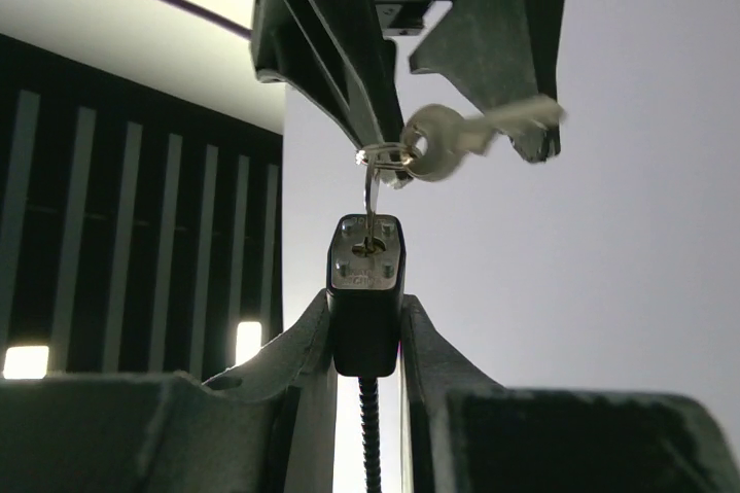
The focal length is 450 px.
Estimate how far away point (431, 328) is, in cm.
10.7
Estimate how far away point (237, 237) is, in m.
3.63
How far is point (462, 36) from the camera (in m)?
0.18
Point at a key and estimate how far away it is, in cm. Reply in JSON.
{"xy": [521, 112], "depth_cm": 14.7}
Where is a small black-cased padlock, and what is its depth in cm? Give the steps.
Pixel: (366, 272)
Endpoints: (328, 293), (402, 298)
Apparent size = √((402 - 328)² + (298 - 293)²) = 74 px
Actual size ≈ 1.8 cm
Distance = focal length × actual size / apparent size = 450 × 1.8 / 74 = 10.9 cm
